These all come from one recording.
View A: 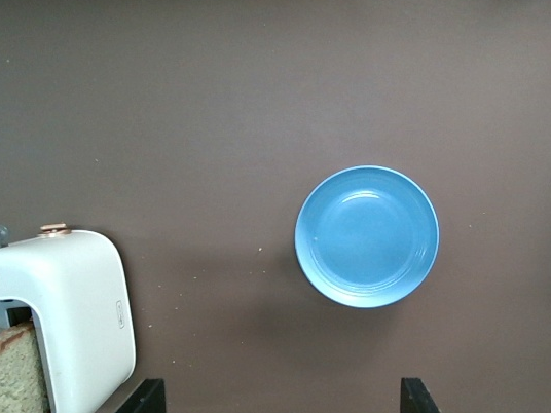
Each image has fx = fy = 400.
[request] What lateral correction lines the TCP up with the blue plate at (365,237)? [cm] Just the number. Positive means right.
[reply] 8.9
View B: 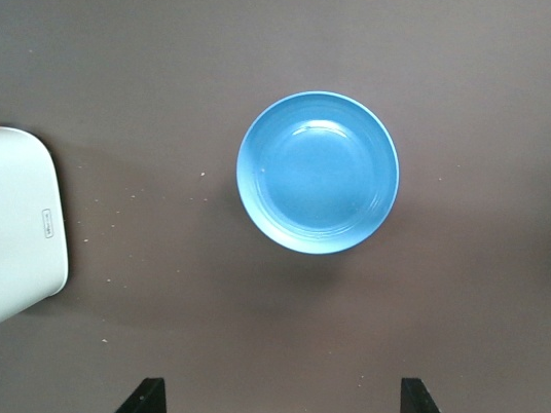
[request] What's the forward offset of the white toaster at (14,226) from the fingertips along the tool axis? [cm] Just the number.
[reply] 29.6
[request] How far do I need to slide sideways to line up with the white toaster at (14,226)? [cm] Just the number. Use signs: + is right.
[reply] -33.0
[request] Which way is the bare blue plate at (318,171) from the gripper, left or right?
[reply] right
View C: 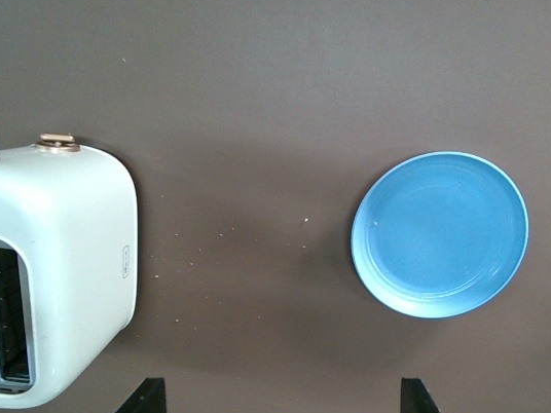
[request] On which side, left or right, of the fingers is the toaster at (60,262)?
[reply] left
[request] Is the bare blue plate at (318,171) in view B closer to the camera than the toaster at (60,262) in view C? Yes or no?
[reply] No
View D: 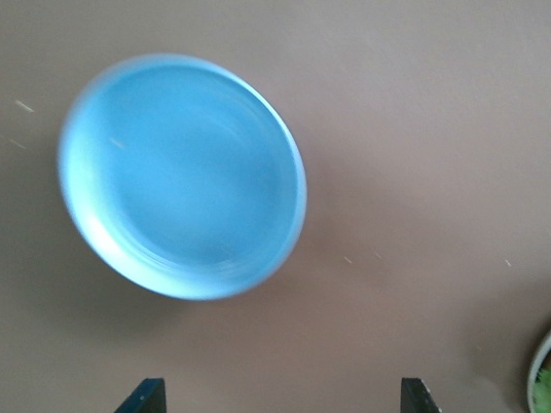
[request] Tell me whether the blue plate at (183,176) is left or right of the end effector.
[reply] left
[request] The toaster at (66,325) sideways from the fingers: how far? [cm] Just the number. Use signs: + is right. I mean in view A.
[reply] -25.3
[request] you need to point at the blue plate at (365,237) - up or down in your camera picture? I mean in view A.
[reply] up
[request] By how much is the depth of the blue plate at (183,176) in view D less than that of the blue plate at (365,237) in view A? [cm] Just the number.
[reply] 22.5
